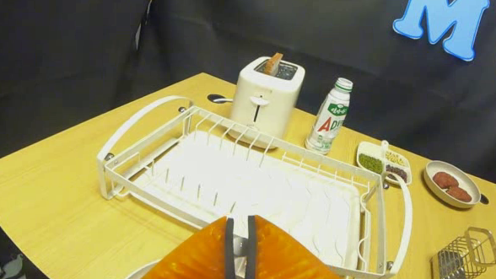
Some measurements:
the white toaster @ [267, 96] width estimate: 12.0 cm
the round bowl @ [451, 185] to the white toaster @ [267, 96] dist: 57.4 cm
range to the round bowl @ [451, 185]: 56.0 cm
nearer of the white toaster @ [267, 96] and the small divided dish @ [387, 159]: the white toaster
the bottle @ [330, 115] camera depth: 55.0 cm
